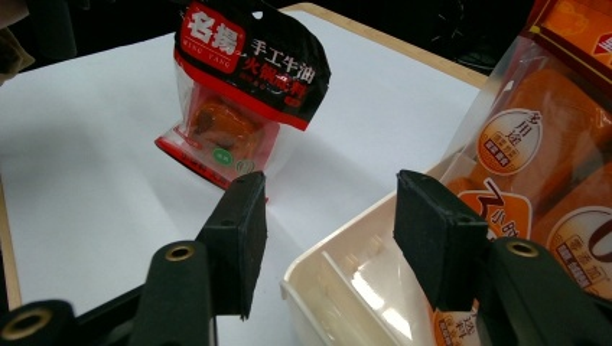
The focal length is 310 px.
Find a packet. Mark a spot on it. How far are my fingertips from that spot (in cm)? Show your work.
Where the fingertips would meet: at (330, 191), depth ≈ 11.2 cm
Packet: at (253, 74), depth ≈ 21.1 cm
Ahead = object depth − fingertip depth = 21.1 − 11.2 = 9.9 cm
Right of the fingertips ≈ -4.4 cm
Down from the fingertips ≈ -7.3 cm
Distance = √(ahead² + right² + down²) = √(9.9² + (-4.4)² + (-7.3)²) = 13.1 cm
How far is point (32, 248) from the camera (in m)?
0.253
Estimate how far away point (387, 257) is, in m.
0.238
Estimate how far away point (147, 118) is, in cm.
37.0
